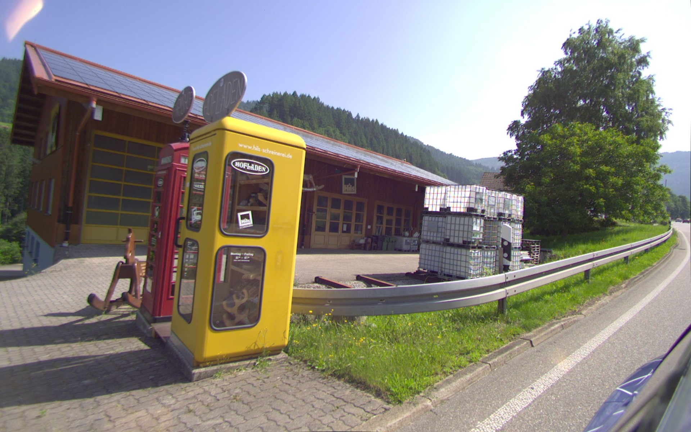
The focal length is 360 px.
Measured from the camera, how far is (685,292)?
23.3 feet

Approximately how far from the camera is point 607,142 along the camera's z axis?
2555cm

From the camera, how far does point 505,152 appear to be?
1242 inches

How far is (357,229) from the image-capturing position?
26.3 m

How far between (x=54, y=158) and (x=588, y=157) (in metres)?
31.3

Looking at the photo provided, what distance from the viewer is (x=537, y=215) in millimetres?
26706

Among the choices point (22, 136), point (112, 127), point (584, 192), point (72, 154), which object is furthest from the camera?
point (584, 192)

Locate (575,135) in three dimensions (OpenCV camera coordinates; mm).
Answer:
(16707, -5234, 25454)

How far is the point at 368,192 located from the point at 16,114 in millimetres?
22436

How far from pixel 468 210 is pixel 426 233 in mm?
2214

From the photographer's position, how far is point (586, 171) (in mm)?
24602

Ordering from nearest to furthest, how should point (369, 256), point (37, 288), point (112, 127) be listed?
point (37, 288) < point (112, 127) < point (369, 256)

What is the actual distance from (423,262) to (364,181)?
1194 centimetres

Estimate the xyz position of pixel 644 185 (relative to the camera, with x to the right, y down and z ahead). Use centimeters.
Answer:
(2198, -184, 2583)

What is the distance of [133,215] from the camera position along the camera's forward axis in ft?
51.8

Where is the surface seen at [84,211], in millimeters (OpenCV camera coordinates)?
(-10383, -35, 14492)

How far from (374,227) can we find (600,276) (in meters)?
19.3

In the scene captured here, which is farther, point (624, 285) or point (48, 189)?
point (48, 189)

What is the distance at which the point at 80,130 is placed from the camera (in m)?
13.8

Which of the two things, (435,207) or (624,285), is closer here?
(624,285)

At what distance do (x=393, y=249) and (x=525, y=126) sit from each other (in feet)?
73.5

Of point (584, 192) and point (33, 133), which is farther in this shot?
point (584, 192)

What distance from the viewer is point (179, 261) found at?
5077 mm
